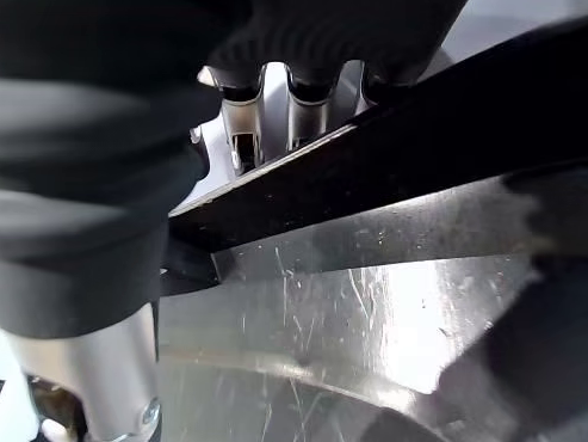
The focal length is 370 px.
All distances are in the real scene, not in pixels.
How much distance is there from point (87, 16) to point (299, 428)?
0.428 feet

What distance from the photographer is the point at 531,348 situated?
0.096 m

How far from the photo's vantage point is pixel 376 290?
12.6 centimetres

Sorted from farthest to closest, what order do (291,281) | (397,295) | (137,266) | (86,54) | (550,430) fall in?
(291,281) > (397,295) > (550,430) > (137,266) > (86,54)

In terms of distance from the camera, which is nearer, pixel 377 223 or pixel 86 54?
pixel 86 54

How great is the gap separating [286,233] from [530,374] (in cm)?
9.9

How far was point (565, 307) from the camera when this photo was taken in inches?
3.73

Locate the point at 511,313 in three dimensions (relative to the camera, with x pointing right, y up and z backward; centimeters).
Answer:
(5.8, -2.5, -10.1)

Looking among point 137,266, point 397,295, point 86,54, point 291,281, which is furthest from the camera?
point 291,281

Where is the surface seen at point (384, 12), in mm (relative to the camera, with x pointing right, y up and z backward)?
(16, 38, -70)

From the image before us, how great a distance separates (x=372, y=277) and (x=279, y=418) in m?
0.062

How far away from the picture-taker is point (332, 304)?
137 mm

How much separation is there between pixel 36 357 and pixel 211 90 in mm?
56

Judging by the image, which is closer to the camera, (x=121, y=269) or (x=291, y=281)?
(x=121, y=269)

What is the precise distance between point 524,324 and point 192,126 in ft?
0.311

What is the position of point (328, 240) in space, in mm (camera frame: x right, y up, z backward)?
(14, -8, -148)

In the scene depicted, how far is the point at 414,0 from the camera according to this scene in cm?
6.7

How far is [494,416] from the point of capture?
9.7 centimetres

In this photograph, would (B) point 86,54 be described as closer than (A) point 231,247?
Yes

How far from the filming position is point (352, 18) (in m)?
0.071

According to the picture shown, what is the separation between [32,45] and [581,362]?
0.120 meters

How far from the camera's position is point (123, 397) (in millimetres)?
76

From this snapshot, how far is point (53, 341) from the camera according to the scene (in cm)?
6.3
